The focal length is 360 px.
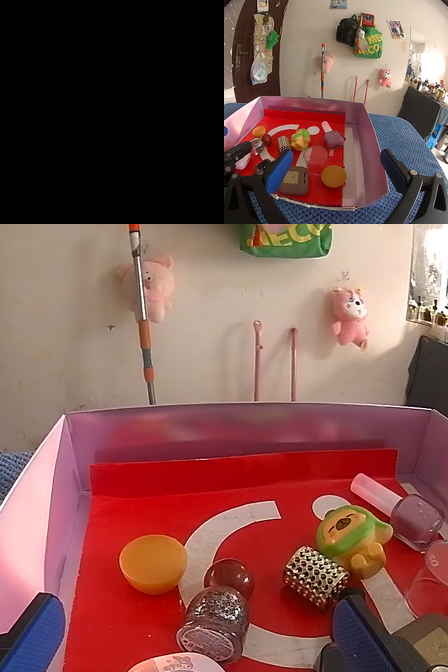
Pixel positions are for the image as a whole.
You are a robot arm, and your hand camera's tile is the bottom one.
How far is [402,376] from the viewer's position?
59.00 inches

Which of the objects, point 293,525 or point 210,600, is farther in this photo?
point 293,525

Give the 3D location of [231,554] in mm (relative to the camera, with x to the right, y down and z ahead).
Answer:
(5, 66, 218)

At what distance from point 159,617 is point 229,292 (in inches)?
49.06

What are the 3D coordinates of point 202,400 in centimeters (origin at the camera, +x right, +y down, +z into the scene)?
(-8.0, -18.4, 139.3)

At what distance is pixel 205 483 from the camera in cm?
26.9

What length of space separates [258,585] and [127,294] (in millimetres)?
1182

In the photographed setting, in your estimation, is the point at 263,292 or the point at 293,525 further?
the point at 263,292

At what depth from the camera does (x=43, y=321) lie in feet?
3.770

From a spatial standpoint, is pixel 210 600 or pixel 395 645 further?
pixel 210 600

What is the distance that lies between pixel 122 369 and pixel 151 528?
1.161m

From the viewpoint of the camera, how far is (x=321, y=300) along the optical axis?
1.294 m

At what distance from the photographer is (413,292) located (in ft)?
4.411

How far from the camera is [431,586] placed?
0.624 ft

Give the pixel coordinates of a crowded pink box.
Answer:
[14,547]

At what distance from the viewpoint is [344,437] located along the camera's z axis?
28.6 centimetres

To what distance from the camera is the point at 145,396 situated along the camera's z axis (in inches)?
53.24

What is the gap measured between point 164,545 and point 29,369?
1.293 meters
